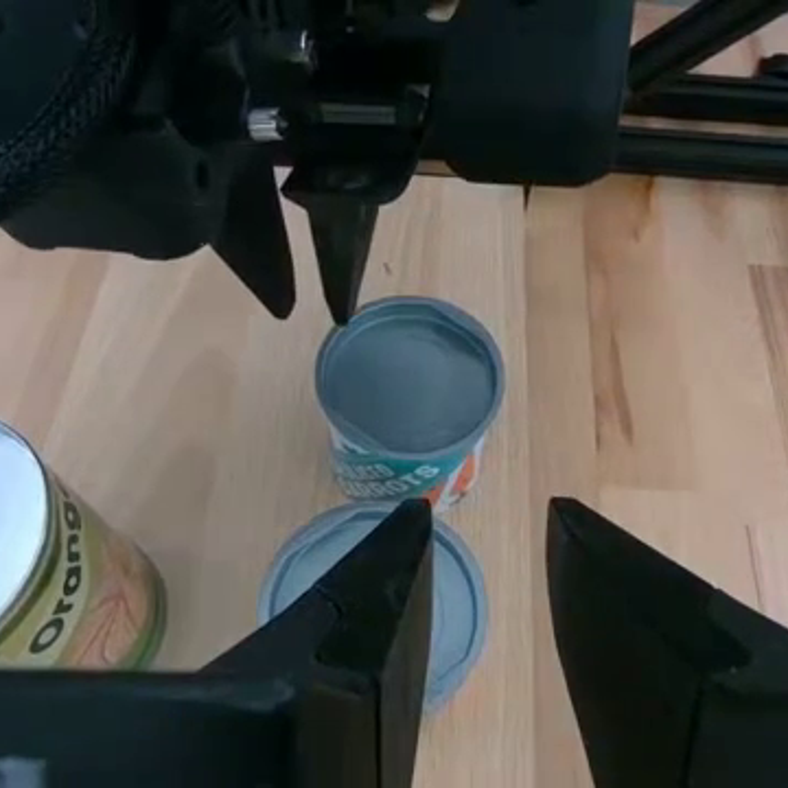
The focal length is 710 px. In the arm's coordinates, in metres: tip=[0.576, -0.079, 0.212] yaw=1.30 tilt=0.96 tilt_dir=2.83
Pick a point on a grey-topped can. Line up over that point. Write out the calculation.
Grey-topped can: pixel (329, 537)
Spot straight below the gripper: (419, 747)
Gap right in the image ≈ -0.032 m
Gap up in the image ≈ 0.043 m
Image right, in the arm's axes = (cos(yaw), sin(yaw)) = (cos(1.30), sin(1.30)) = (0.267, 0.964)
Image up, in the arm's axes = (-sin(yaw), cos(yaw)) = (-0.964, 0.267)
Move = gap right · image right + gap up · image up = -0.032 · (0.267, 0.964) + 0.043 · (-0.964, 0.267) = (-0.050, -0.019) m
Goal = tip + move = (0.576, -0.079) + (-0.050, -0.019) = (0.526, -0.098) m
Distance to move = √((-0.050)² + (-0.019)²) = 0.053 m
Lined up before moving (within 0.02 m)? 0.053 ≥ 0.02, so no
